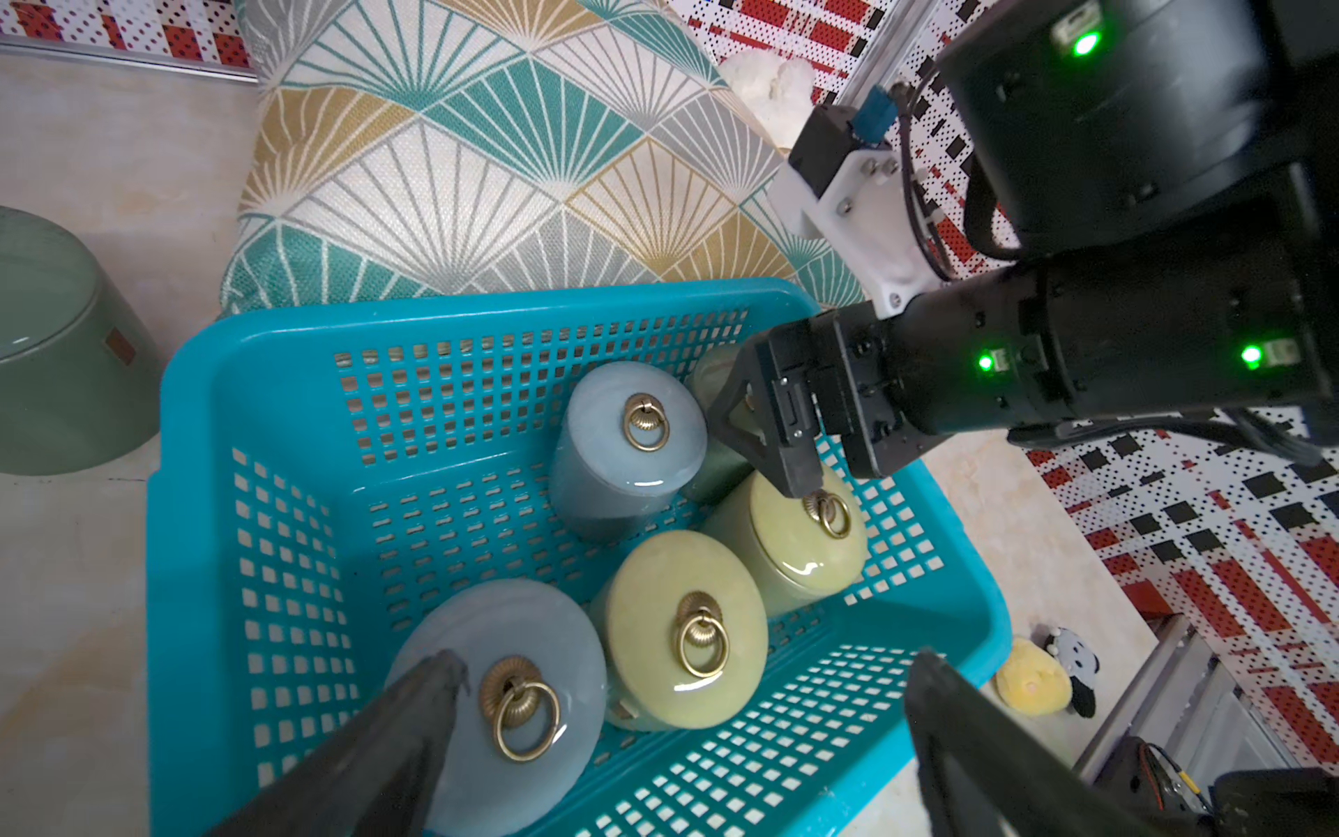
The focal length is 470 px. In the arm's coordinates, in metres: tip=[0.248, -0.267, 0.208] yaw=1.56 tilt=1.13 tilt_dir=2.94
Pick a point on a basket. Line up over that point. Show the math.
Basket: pixel (471, 307)
Going straight down, the gripper lands at: (567, 721)
Error right in the image: about -0.073 m
Error up in the image: about 0.160 m
Image right, in the arm's axes = (cos(yaw), sin(yaw)) = (cos(1.56), sin(1.56)) = (0.011, 1.000)
Image up, in the arm's axes = (-sin(yaw), cos(yaw)) = (-1.000, 0.011)
Move = error right * image right + error up * image up = -0.073 * (0.011, 1.000) + 0.160 * (-1.000, 0.011) = (-0.161, -0.071) m
Target = tip + move = (0.248, -0.267) + (-0.161, -0.071) = (0.087, -0.338) m
Length of the move = sqrt((-0.161)^2 + (-0.071)^2) = 0.176 m
Already lined up (within 0.02 m)? 0.176 >= 0.02, so no
